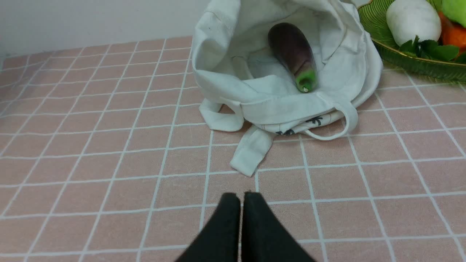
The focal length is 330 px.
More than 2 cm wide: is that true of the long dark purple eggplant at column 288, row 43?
yes

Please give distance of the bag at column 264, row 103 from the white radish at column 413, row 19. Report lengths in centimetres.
23.4 cm

